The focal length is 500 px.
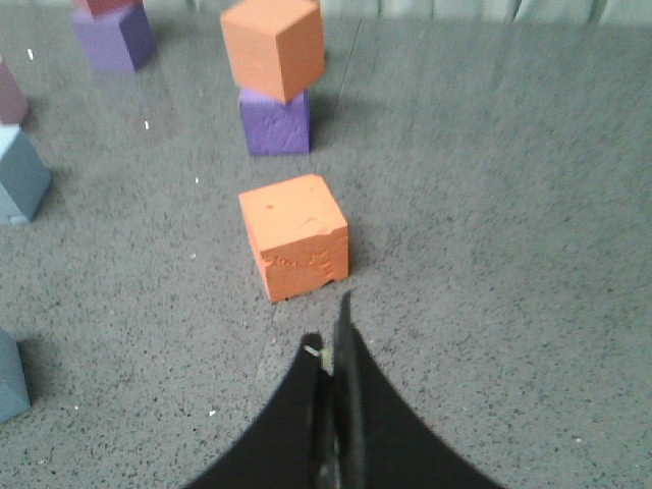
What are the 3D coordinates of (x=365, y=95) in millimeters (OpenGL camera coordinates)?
(46, 151, -550)

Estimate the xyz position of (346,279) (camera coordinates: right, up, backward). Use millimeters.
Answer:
(18, -36, -381)

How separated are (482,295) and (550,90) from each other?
0.959 feet

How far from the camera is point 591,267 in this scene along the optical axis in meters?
0.38

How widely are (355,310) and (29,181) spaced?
0.31 metres

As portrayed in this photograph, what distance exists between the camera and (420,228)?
41.3cm

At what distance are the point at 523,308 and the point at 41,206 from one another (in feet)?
1.36

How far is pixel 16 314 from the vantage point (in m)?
0.38

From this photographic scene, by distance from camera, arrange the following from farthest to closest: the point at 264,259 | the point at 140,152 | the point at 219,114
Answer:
1. the point at 219,114
2. the point at 140,152
3. the point at 264,259

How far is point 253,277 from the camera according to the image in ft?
1.27

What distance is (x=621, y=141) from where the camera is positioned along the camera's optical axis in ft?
1.56

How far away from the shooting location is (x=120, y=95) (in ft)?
1.88

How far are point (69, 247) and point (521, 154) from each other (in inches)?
16.01

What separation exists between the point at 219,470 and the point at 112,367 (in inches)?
12.21

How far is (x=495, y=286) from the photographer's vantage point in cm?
37.0

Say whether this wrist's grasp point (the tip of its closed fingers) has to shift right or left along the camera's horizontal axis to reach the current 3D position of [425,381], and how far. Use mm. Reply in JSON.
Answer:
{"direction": "right", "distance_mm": 63}

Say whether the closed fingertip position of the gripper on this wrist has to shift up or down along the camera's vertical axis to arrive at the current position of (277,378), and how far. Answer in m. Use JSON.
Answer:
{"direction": "down", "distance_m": 0.064}

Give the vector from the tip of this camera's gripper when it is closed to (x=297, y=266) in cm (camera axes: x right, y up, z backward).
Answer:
(-2.0, 0.8, -23.2)

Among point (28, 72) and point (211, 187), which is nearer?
point (211, 187)

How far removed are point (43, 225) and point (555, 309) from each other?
1.373 ft

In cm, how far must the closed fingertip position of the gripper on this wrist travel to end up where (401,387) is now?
22.1

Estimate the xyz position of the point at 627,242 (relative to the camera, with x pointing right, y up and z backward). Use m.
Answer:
(0.236, -0.008, -0.393)

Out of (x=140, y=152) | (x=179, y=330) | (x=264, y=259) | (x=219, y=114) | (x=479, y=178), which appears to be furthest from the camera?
(x=219, y=114)

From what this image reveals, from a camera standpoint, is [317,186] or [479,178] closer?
[317,186]

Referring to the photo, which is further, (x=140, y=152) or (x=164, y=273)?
(x=140, y=152)

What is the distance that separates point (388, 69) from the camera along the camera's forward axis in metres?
0.58

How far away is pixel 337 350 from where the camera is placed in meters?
0.10
